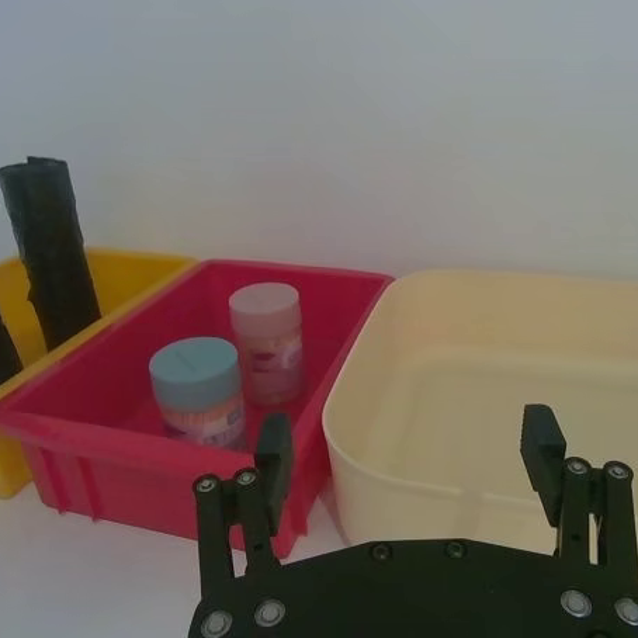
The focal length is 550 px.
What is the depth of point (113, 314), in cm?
39.9
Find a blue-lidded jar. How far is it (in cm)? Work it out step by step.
Pixel: (194, 371)
Edge pixels: (156, 398), (240, 390)
Size in the image = √((240 − 156)² + (398 − 390)²) = 84 px
Actual size ≈ 4.6 cm
Depth = focal length × actual size / size in the image = 550 × 4.6 / 84 = 30.1 cm
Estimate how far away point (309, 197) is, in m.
0.526
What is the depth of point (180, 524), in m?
0.304
